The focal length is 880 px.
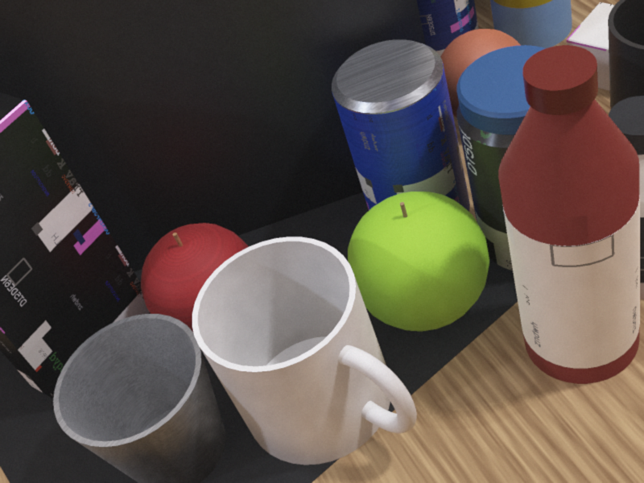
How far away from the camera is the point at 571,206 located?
0.385m

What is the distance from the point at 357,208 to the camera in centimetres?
61.7

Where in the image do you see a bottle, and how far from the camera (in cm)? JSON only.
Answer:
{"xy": [573, 223], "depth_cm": 39.0}

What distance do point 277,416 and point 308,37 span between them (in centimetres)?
22.7

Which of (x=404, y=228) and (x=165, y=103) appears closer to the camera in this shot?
(x=404, y=228)

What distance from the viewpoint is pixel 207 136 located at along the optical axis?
0.566 metres

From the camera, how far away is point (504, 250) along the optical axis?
527 millimetres

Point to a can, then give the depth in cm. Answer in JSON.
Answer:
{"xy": [399, 121], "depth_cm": 49.7}

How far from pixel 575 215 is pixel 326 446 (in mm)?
186

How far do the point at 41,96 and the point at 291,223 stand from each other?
0.627ft

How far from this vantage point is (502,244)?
1.718 feet

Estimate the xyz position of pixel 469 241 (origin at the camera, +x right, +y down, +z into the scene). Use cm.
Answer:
(8.2, 0.0, 48.9)

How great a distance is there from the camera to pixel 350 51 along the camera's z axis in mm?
546

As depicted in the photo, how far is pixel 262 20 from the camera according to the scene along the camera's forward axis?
51.8 cm

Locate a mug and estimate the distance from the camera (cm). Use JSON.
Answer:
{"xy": [283, 323], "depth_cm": 52.9}

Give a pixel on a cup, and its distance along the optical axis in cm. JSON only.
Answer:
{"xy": [138, 396], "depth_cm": 52.1}

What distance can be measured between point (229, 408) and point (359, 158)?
0.554 ft

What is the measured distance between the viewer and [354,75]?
1.690ft

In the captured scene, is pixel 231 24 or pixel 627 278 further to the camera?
pixel 231 24

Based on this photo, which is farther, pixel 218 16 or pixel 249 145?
pixel 249 145

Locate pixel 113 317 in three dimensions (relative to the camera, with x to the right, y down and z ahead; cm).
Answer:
(-13.5, 4.9, 57.3)
